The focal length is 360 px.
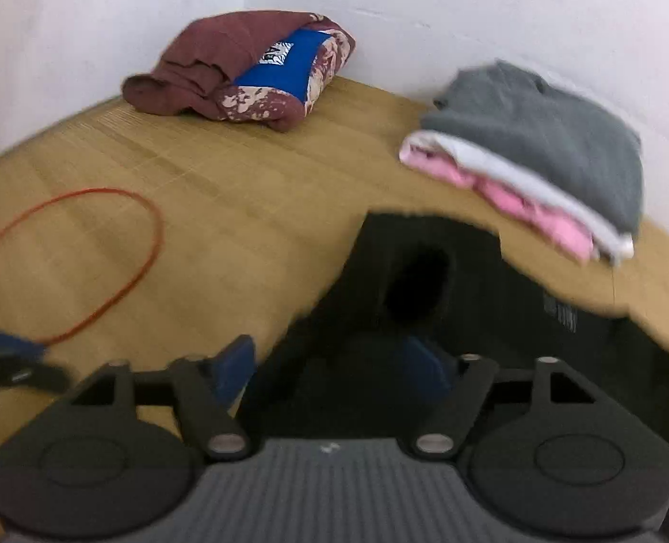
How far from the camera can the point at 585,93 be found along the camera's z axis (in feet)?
1.44

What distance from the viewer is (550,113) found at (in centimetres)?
40.9

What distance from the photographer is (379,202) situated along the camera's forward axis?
386mm

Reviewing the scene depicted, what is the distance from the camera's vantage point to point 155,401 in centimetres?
8.2

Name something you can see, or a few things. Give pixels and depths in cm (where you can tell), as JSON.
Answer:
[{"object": "shirt", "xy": [493, 295], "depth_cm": 29.5}, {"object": "sleeve", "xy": [417, 286]}]

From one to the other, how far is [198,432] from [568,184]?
46.3cm

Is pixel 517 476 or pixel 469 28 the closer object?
pixel 517 476

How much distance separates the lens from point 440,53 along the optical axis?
1.881 ft

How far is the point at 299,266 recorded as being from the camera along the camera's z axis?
29.5cm

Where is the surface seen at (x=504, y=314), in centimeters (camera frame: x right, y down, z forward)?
(14.8, 3.7, 28.3)

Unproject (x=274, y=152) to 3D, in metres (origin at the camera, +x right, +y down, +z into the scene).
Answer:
(-0.079, -0.157, 0.448)

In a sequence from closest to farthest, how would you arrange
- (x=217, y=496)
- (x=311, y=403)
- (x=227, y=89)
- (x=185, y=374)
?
(x=217, y=496) < (x=185, y=374) < (x=311, y=403) < (x=227, y=89)

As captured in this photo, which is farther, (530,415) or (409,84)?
(409,84)

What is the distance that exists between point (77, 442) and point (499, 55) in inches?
28.18

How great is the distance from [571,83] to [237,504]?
0.69 meters

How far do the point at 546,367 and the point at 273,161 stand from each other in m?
0.40

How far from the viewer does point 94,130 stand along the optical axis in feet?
1.59

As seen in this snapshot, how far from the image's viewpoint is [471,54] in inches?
21.23
